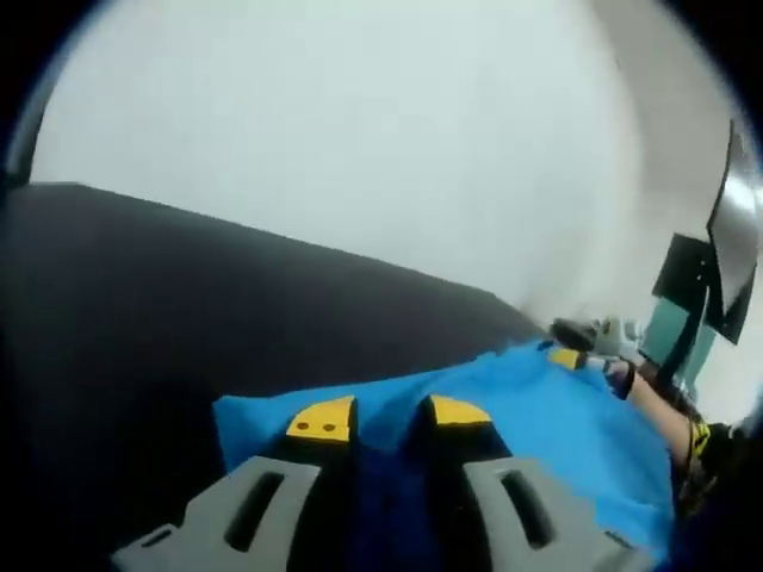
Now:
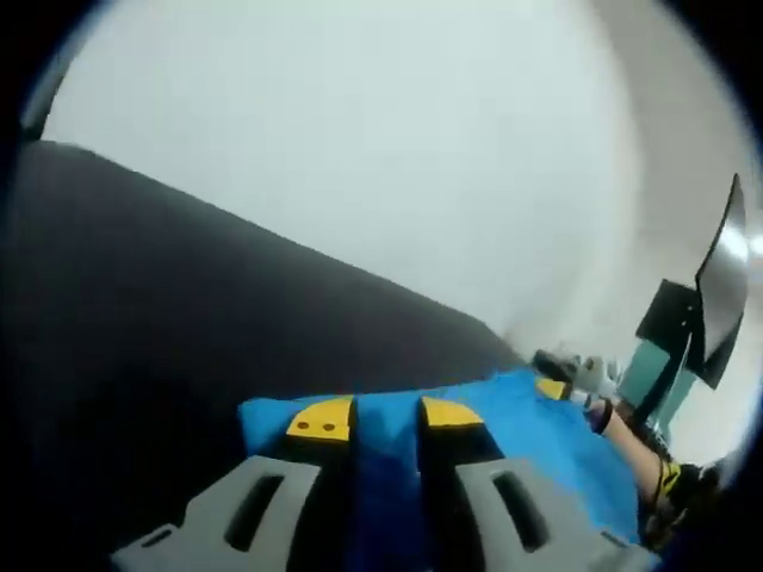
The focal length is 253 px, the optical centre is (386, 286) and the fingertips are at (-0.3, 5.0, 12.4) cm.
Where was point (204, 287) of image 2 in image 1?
[201, 294]
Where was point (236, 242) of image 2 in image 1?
[236, 247]
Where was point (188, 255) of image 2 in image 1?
[186, 266]
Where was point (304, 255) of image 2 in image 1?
[305, 250]
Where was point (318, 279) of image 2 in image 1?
[318, 271]
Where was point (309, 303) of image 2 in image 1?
[307, 295]
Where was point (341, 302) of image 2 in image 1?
[341, 290]
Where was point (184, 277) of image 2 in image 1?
[181, 286]
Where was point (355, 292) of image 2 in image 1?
[358, 280]
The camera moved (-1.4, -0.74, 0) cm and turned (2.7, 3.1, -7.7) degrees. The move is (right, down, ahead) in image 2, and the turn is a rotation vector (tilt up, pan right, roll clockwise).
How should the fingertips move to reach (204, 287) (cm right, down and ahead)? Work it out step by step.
Same point in image 1: (201, 294)
Lens distortion: too large to triangulate
Estimated depth ≈ 14.7 cm
Right of the camera ≈ -13.1 cm
Down from the camera ≈ 0.1 cm
Offset = (right, down, depth) - fingertips = (-13.1, 0.1, 14.7) - (-0.3, 5.0, 12.4) = (-12.8, -4.9, 2.3) cm
Between the fingers? no
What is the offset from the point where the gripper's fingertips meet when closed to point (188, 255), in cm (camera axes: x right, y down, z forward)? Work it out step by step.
Same point in image 1: (186, 266)
Lens distortion: too large to triangulate
Estimated depth ≈ 16.1 cm
Right of the camera ≈ -16.4 cm
Down from the camera ≈ -2.5 cm
Offset = (right, down, depth) - fingertips = (-16.4, -2.5, 16.1) - (-0.3, 5.0, 12.4) = (-16.1, -7.5, 3.7) cm
Between the fingers? no
